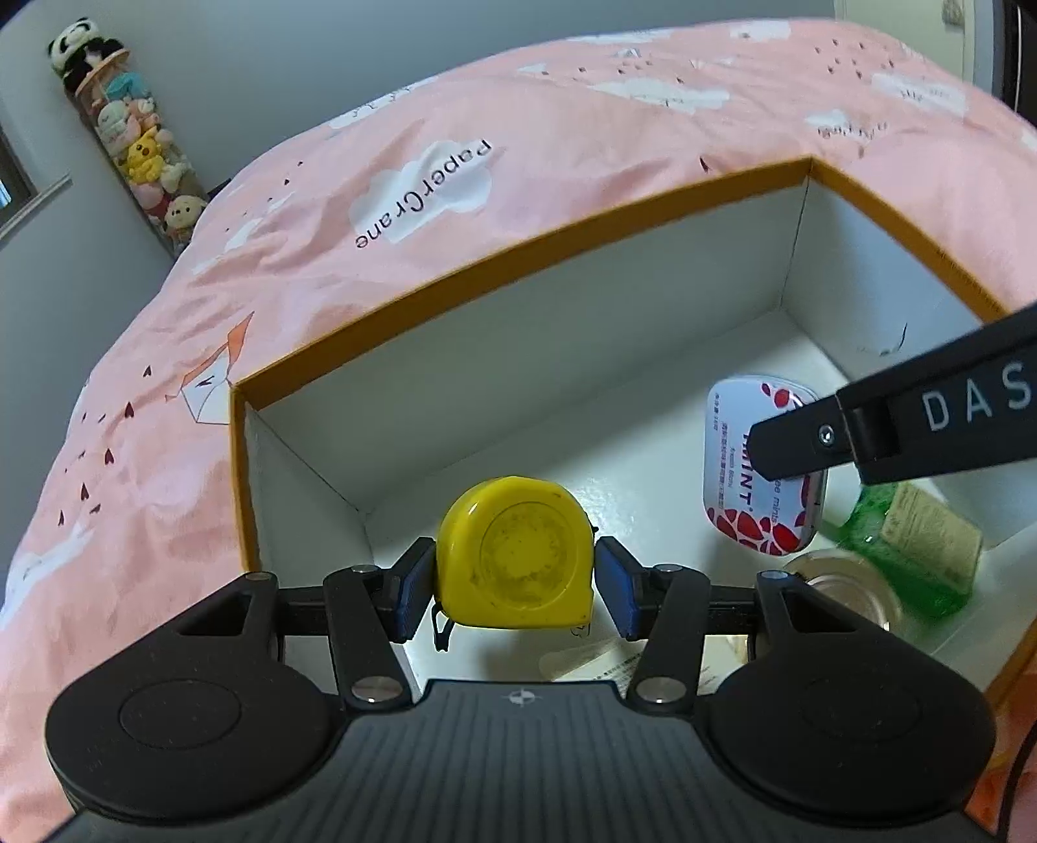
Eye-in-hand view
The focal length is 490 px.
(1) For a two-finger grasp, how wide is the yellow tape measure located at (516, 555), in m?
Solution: 0.05
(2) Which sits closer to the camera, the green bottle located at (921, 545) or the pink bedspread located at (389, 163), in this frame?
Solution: green bottle
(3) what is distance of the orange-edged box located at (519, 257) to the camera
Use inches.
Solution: 7
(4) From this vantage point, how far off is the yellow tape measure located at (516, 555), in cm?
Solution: 14
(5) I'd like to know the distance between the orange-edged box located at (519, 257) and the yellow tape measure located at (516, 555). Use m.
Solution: 0.11
